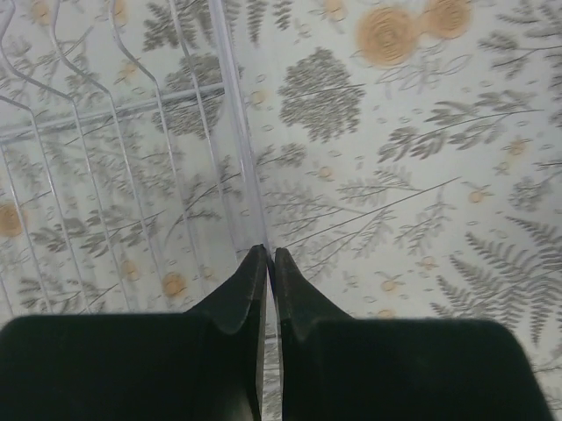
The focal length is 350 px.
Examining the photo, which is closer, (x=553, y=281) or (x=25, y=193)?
(x=553, y=281)

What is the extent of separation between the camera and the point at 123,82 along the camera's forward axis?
253 millimetres

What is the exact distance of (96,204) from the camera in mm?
267

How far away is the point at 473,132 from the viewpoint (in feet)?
0.776

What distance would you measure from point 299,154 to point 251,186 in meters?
0.041

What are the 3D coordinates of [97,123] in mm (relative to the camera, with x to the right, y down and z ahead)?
(-133, -68, 258)

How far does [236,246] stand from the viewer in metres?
0.262

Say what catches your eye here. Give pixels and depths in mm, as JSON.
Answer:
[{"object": "dish rack", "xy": [229, 132], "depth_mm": 251}]

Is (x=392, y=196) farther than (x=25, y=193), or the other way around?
(x=25, y=193)

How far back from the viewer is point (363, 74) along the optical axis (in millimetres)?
238

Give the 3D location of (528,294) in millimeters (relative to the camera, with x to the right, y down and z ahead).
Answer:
(185, 59, 248)

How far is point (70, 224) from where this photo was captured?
271 mm

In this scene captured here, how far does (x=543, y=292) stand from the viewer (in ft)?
0.810

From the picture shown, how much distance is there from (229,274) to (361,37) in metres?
0.195

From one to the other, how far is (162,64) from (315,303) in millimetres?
227

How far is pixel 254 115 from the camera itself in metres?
0.248

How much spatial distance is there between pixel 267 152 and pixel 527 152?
0.181 metres
